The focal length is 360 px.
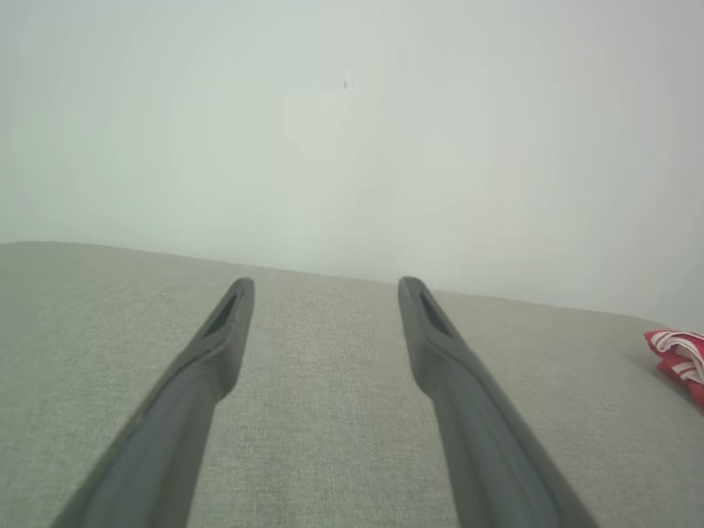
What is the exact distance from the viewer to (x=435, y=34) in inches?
20.30

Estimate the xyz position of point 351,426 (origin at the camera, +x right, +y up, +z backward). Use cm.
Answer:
(0.0, -11.1, -24.0)

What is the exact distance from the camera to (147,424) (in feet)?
0.20

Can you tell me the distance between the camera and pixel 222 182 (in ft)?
1.76

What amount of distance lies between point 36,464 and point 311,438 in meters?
0.15

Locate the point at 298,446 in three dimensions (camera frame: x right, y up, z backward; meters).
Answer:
(-0.033, -0.115, -0.216)

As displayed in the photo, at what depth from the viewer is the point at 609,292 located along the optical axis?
76.5cm

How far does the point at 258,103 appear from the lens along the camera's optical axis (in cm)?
50.4

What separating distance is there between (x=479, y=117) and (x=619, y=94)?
0.24m

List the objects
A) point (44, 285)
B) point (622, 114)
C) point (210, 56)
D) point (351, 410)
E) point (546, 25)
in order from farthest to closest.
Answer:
point (622, 114) > point (546, 25) > point (210, 56) > point (44, 285) > point (351, 410)

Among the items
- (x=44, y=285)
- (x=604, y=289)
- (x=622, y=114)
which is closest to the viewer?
(x=44, y=285)

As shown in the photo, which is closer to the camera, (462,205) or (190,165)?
(190,165)

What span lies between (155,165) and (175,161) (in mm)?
30

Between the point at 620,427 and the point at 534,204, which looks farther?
the point at 534,204

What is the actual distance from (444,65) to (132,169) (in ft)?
1.57

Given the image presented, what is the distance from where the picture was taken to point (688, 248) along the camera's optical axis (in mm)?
757

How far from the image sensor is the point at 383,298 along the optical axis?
16.86 inches

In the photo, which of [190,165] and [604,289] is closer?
[190,165]

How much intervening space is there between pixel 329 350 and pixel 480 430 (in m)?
0.25

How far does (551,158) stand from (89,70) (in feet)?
2.32

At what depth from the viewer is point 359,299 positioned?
408 mm

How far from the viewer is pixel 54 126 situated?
18.05 inches

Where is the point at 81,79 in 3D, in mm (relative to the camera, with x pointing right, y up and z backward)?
(-360, 248, -446)
